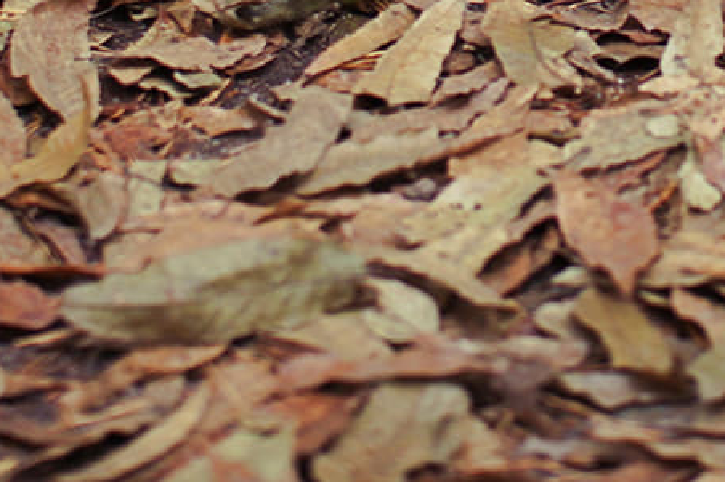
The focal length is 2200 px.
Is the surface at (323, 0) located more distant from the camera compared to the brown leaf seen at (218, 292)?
Yes
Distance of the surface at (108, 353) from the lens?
38.2 inches
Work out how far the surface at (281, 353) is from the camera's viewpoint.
37.9 inches
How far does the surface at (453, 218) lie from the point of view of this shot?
40.6 inches
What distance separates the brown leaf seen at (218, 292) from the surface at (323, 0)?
9.8 inches
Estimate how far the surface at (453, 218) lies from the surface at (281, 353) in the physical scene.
4.5 inches
